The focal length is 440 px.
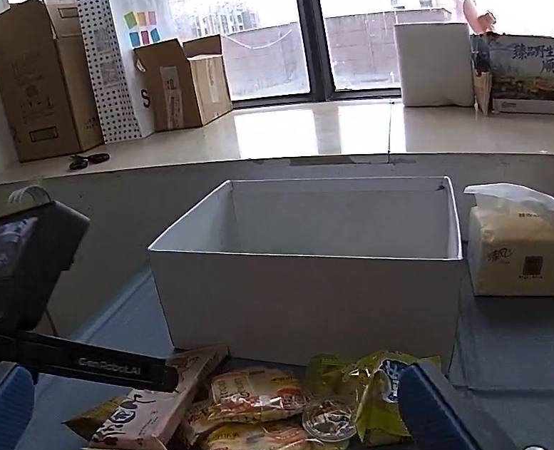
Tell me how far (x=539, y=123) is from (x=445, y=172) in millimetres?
292

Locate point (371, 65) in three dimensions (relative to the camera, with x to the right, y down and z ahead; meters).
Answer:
(0.258, -0.416, 1.083)

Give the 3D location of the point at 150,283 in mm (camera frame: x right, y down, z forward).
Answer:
(-175, 82, 590)

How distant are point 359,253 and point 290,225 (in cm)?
9.8

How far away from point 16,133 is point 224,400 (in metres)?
0.968

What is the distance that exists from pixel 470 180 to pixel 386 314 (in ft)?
0.987

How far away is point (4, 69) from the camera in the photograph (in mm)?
888

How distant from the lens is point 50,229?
21.6 centimetres

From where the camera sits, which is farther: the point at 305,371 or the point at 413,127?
the point at 413,127

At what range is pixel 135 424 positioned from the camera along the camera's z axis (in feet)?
0.941

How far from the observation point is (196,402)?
0.344 m

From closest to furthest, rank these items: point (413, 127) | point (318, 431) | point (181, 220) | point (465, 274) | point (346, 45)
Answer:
point (318, 431) → point (181, 220) → point (465, 274) → point (413, 127) → point (346, 45)

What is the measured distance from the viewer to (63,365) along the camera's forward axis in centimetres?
19.5

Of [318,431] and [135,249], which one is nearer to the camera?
[318,431]

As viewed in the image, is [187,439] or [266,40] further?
[266,40]

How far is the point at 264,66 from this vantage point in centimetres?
115.0

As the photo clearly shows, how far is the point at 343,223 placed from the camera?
0.551 metres

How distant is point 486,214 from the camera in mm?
476

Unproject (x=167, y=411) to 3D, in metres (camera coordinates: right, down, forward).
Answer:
(-0.080, 0.141, 0.302)

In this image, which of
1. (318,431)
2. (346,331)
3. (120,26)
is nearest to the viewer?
(318,431)

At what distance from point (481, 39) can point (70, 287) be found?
1005 millimetres

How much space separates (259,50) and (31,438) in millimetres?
1069

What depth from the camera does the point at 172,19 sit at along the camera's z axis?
1.125 meters
